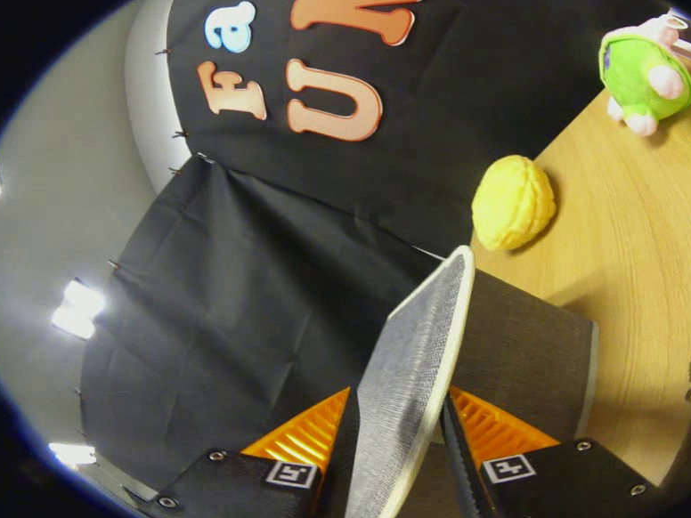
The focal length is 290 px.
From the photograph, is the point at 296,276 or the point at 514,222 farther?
the point at 296,276

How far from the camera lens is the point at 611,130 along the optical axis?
248 millimetres

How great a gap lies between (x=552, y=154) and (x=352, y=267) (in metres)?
0.739

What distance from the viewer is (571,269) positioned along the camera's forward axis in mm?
297

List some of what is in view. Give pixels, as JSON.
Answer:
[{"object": "table", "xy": [646, 229]}, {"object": "shoe", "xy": [410, 380]}]

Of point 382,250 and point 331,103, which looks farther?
point 382,250

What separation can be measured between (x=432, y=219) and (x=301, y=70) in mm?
717

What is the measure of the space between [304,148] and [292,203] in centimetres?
25.5

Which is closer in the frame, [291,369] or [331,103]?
[331,103]

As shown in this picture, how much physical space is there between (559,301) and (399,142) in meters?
0.653

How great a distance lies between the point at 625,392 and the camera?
0.465 ft

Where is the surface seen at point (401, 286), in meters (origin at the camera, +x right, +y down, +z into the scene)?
(0.186, 0.105, 0.968)

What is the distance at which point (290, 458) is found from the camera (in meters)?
0.075

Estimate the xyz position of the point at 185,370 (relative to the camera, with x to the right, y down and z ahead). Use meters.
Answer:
(-0.583, 0.433, 0.847)

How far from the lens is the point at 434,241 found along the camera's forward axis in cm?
108.8

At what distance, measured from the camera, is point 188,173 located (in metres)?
1.274

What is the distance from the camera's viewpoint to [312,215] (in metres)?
1.074

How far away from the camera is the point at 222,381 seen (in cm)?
83.5
